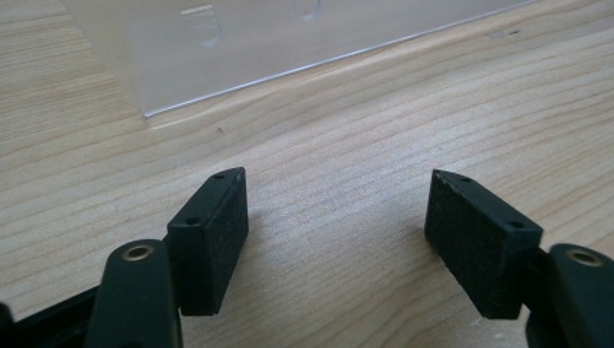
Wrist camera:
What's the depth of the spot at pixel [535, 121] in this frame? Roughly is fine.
approx. 5 in

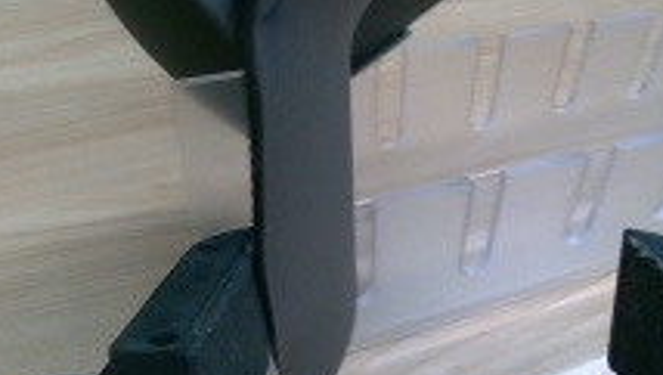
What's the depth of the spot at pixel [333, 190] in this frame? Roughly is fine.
approx. 5 in

